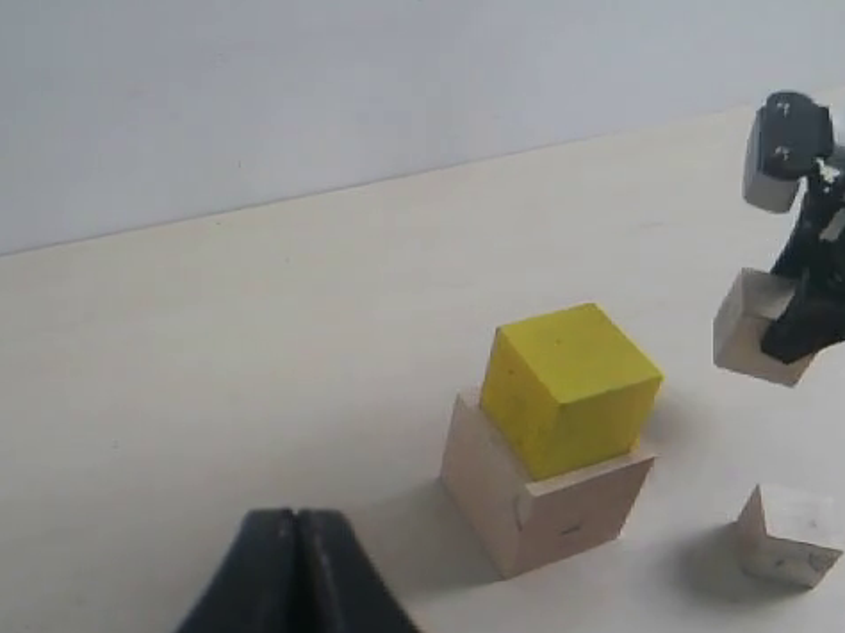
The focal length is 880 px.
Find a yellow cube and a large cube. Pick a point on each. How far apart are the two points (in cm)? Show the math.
Yellow cube: pixel (569, 391), depth ≈ 42.4 cm
Large cube: pixel (533, 523), depth ≈ 47.4 cm
Gap across the image ≈ 7.4 cm
Depth gap = 47.4 − 42.4 = 5.0 cm
Distance = √(gap across the image² + depth gap²) = √(7.4² + 5.0²) = 8.9 cm
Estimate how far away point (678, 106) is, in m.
0.883
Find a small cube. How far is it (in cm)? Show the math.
Position in the image: (787, 542)
Opposite edges: (779, 580), (800, 493)
Apparent size = √((800 − 779)² + (580 − 493)²) = 89 px
True size ≈ 5.1 cm
Depth = focal length × true size / apparent size = 880 × 5.1 / 89 = 50.4 cm
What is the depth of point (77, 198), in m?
0.707
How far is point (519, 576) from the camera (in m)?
0.508
